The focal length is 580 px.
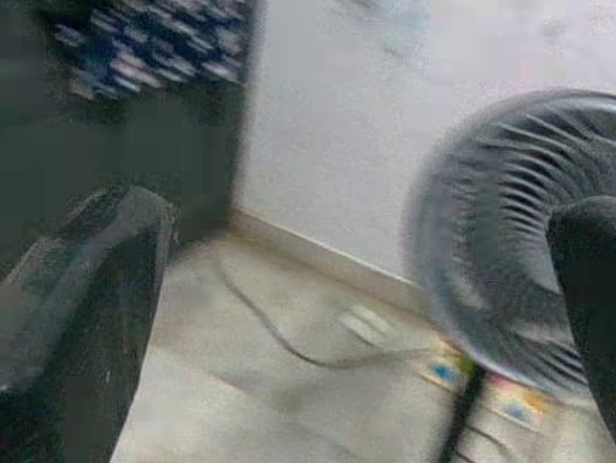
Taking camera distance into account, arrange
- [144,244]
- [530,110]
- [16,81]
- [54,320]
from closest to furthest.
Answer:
[54,320]
[144,244]
[530,110]
[16,81]

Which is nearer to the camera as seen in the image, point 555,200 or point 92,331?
point 92,331

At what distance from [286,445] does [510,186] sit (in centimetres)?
71.3

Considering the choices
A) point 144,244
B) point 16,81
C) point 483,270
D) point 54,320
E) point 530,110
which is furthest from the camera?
point 16,81

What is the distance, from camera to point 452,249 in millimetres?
510

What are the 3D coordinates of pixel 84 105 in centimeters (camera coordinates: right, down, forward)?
(-38.5, -21.7, 98.5)

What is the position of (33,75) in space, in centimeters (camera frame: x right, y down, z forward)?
(-42.8, -24.3, 88.8)

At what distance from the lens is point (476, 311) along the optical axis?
1.705 ft

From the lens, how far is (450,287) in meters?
0.521

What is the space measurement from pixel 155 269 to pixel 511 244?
440 mm

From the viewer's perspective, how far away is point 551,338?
504 mm

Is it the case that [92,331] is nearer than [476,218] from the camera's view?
Yes

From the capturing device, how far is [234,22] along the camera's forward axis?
3.704 feet

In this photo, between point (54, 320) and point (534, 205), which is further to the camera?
point (534, 205)

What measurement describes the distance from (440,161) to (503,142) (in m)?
0.053

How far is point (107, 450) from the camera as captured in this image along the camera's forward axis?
0.256 ft

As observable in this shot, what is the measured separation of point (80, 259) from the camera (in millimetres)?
69

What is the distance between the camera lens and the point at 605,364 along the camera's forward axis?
8.6cm

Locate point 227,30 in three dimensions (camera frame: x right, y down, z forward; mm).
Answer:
(-160, -400, 1126)

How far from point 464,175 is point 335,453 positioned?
0.695m

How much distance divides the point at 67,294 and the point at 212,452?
100.2 cm

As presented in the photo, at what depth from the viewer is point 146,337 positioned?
9.0 centimetres

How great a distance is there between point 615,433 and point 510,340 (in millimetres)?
458
